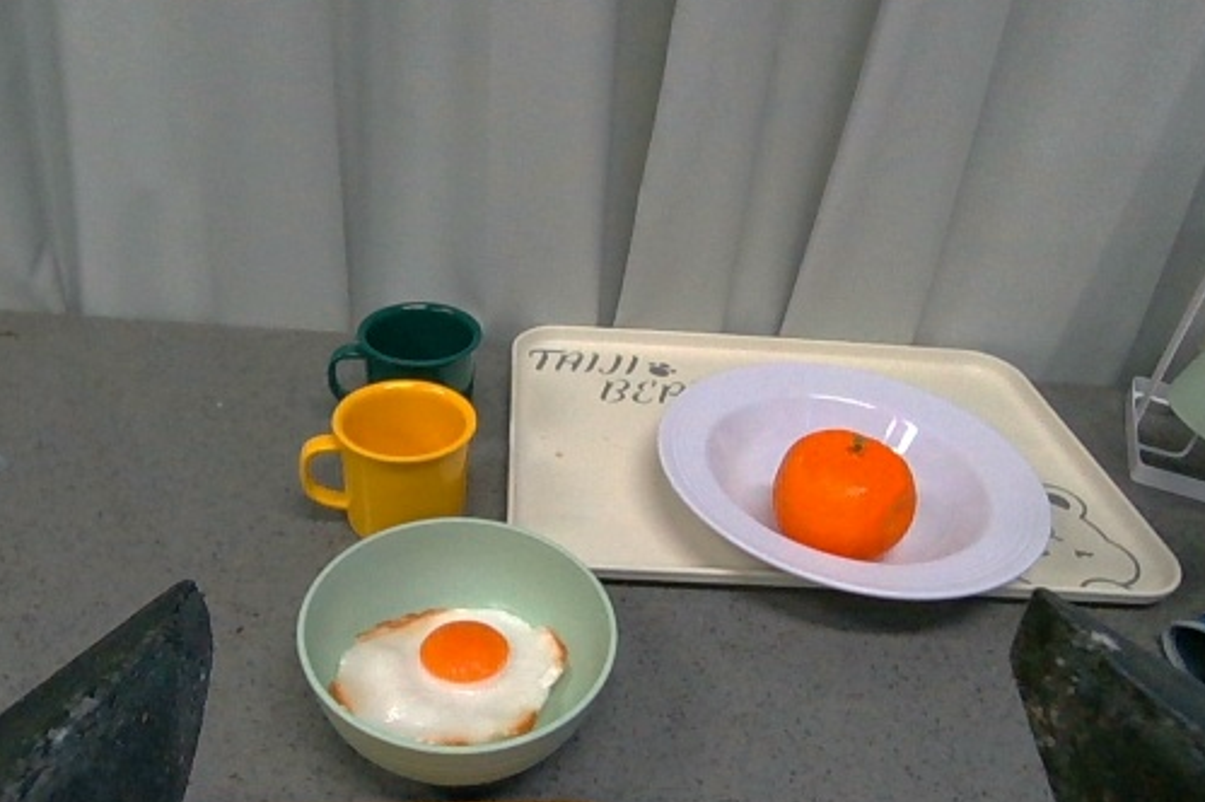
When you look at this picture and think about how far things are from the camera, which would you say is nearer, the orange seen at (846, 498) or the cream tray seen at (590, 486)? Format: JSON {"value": "orange"}
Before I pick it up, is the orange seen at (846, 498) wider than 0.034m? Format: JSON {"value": true}
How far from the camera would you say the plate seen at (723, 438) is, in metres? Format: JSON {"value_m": 0.613}
